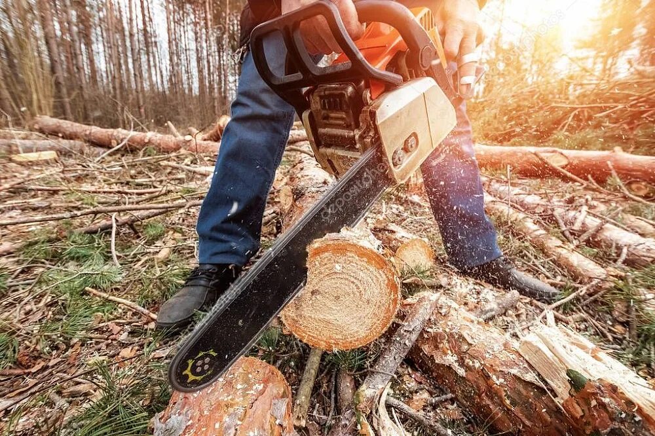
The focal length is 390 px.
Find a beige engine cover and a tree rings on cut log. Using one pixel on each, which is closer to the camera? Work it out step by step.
Beige engine cover: pixel (412, 124), depth ≈ 68.5 cm
Tree rings on cut log: pixel (344, 294), depth ≈ 61.7 cm
Depths: 61.7 < 68.5
Closer to the camera: tree rings on cut log
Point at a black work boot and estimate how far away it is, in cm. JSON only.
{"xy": [513, 279], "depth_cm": 95.8}
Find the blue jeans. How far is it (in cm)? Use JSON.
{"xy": [265, 156], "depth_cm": 91.0}
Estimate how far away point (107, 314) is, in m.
0.845
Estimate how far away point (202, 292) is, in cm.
83.8
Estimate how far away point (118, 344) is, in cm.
78.5
